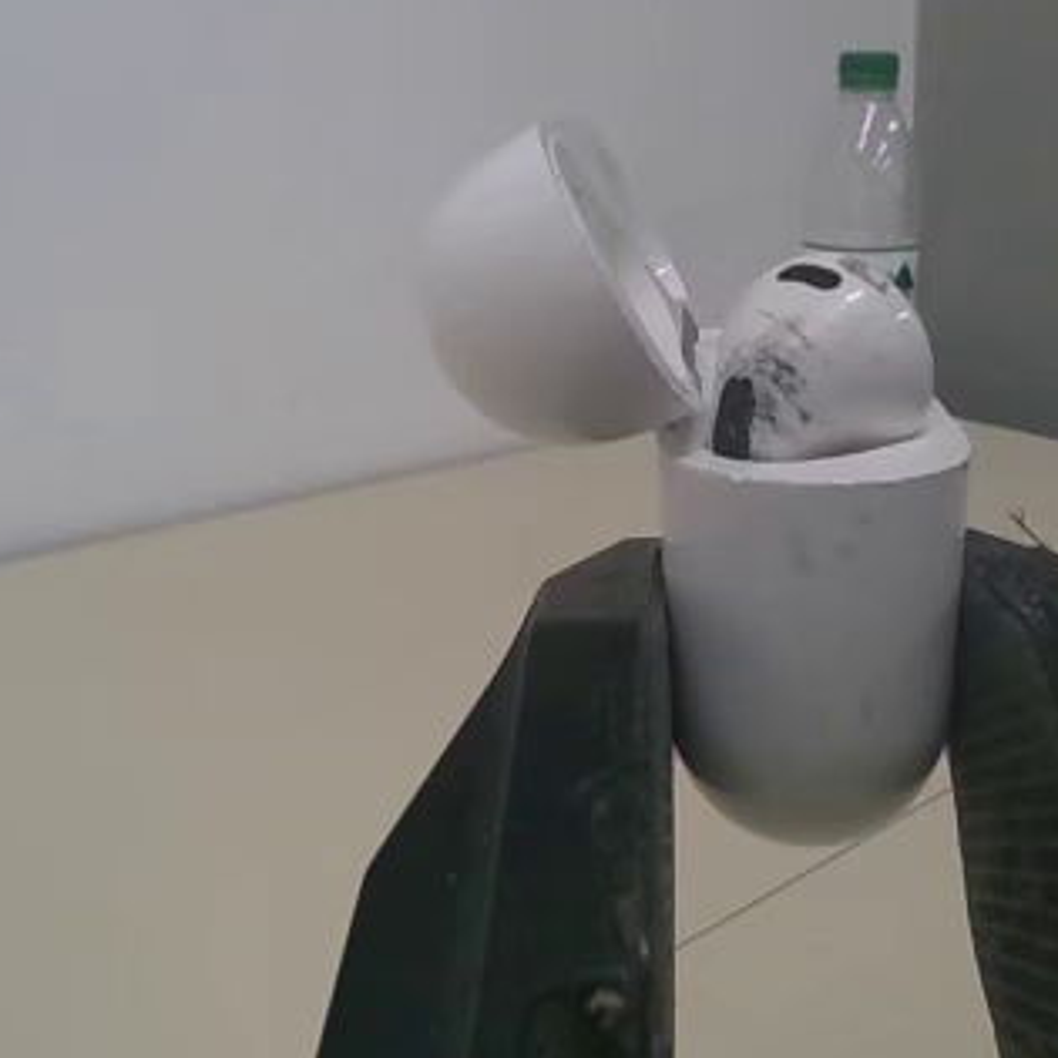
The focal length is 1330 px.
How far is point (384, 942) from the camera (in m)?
0.06
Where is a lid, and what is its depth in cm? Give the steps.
Pixel: (552, 300)
Edges: (481, 164), (616, 434)
Span in pixels = √((616 − 481)² + (434 − 164)²) = 302 px
Physical span ≈ 1.8 cm
Depth = focal length × physical span / span in pixels = 1330 × 1.8 / 302 = 7.9 cm
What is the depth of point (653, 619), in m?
0.08
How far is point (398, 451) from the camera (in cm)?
71.4
